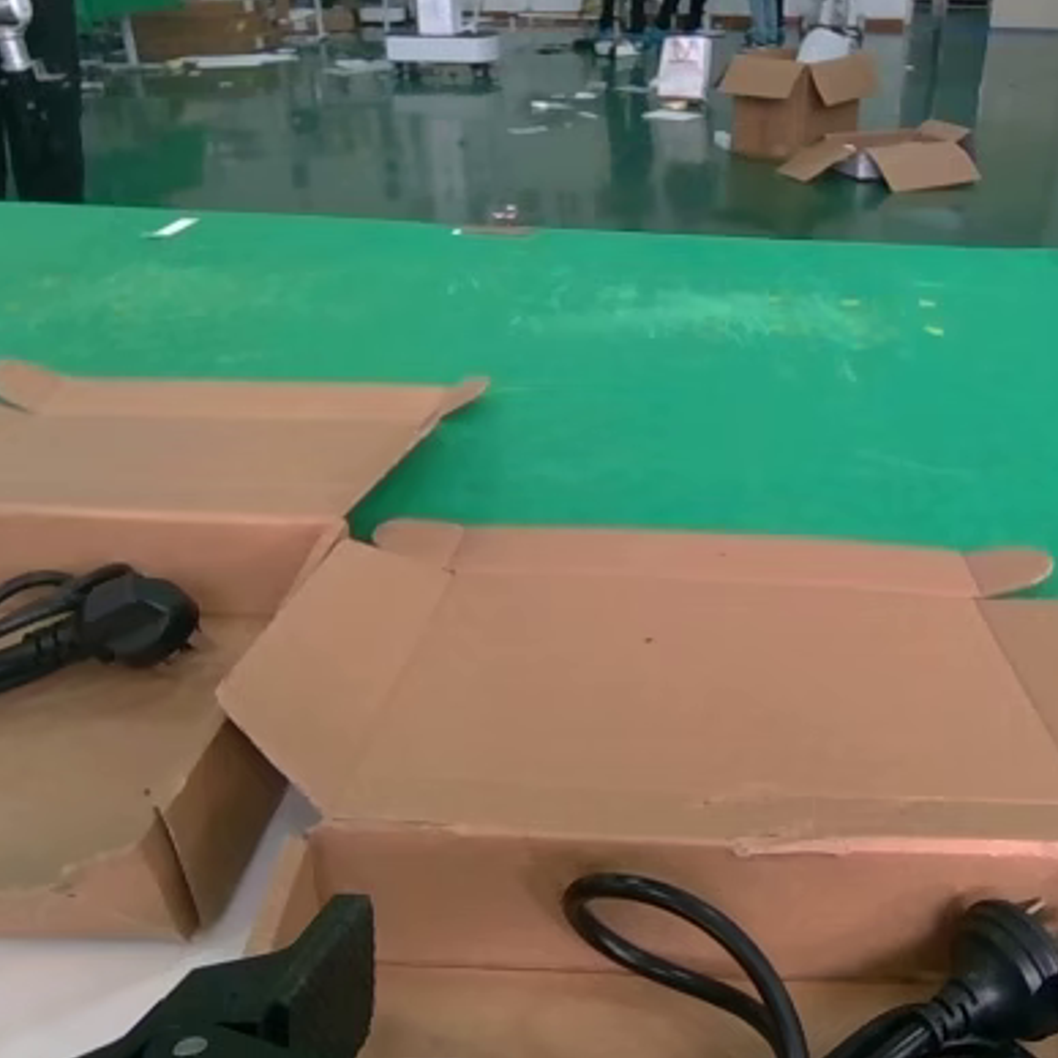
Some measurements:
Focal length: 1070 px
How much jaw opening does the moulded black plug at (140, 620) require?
1.7 inches

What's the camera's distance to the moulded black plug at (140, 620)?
16.7 inches

